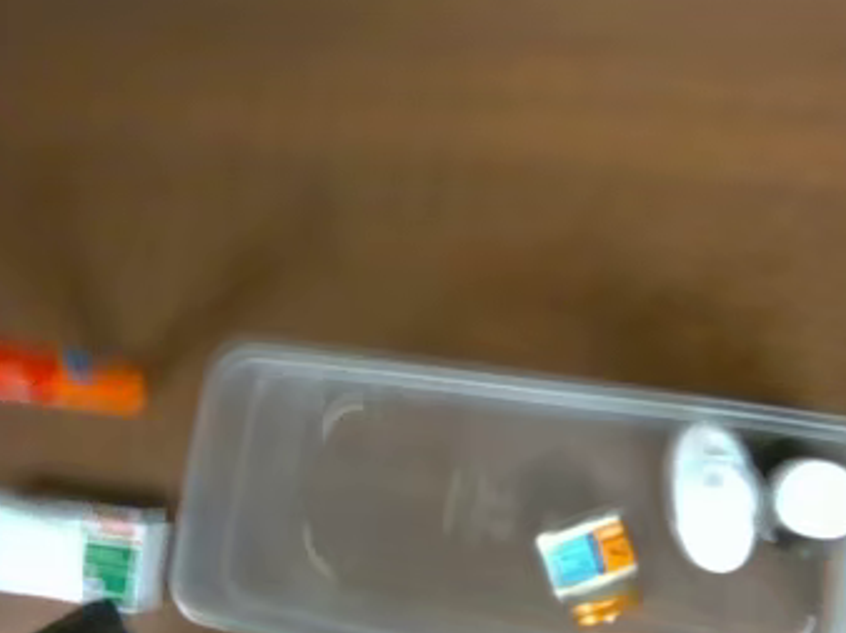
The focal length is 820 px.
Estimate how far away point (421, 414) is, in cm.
47.3
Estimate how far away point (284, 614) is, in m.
0.40
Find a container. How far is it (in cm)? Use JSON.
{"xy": [386, 471], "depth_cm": 47.2}
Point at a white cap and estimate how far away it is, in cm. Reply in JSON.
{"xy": [819, 496], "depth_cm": 31.6}
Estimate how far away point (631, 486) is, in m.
0.44
